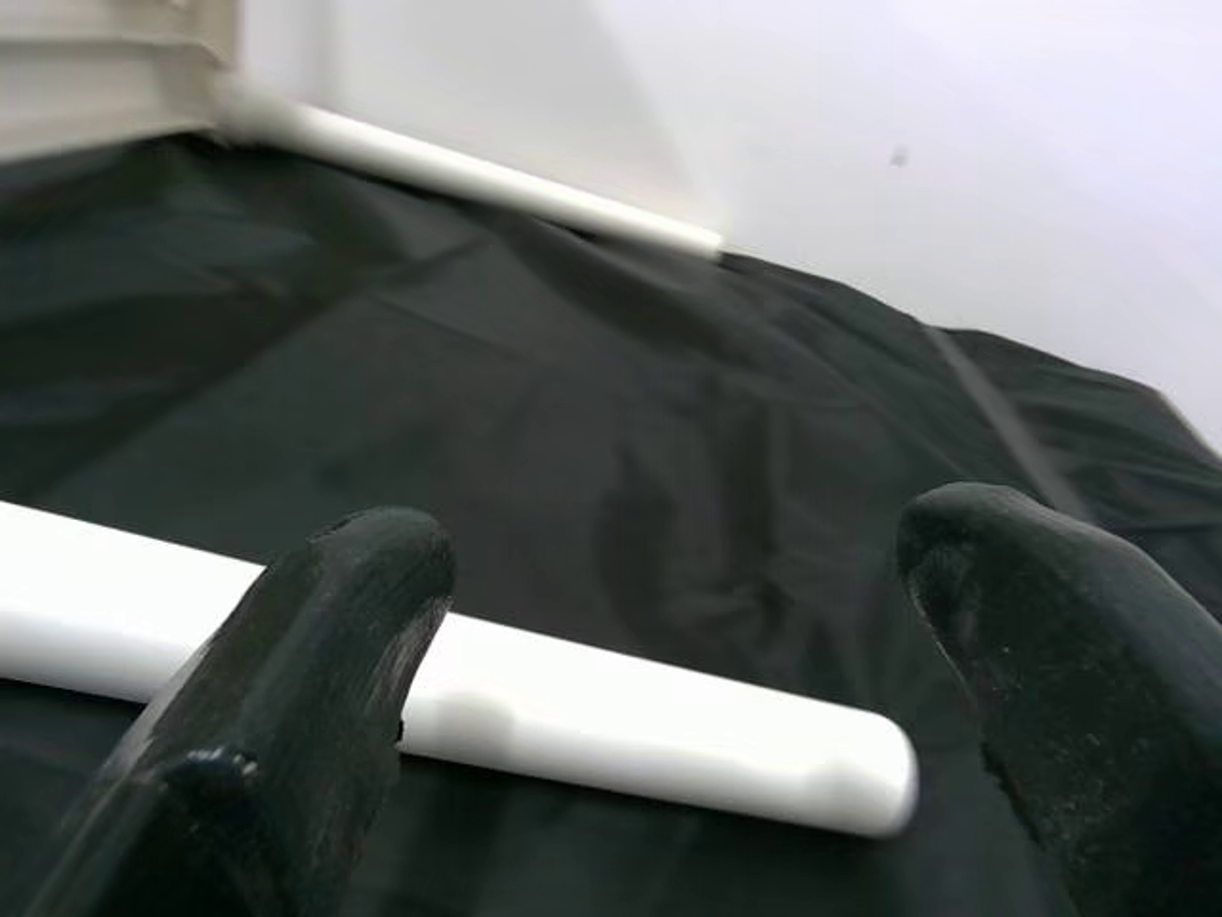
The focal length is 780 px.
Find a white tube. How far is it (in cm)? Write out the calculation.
Location: (252, 113)
Edge pixels: (216, 101), (646, 242)
Size in the image = √((646 - 216)² + (242 - 101)²) = 453 px
Physical size ≈ 31.0 cm
Depth = focal length · physical size / size in the image = 780 · 31.0 / 453 = 53.4 cm
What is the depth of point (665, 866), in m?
0.157
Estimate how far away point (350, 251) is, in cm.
39.0
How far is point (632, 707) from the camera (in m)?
0.163
